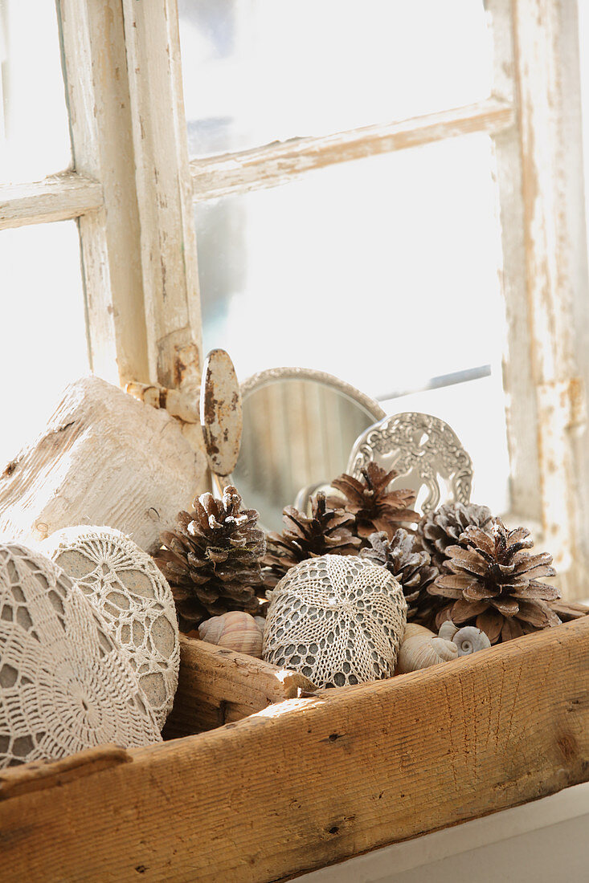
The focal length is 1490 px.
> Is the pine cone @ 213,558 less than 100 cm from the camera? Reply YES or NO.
YES.
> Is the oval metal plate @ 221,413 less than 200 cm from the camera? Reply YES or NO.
YES.
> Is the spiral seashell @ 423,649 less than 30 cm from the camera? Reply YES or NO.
NO.
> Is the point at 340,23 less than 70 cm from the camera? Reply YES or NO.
NO.
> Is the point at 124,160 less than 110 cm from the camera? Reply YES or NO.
YES.
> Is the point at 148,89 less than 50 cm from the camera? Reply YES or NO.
NO.
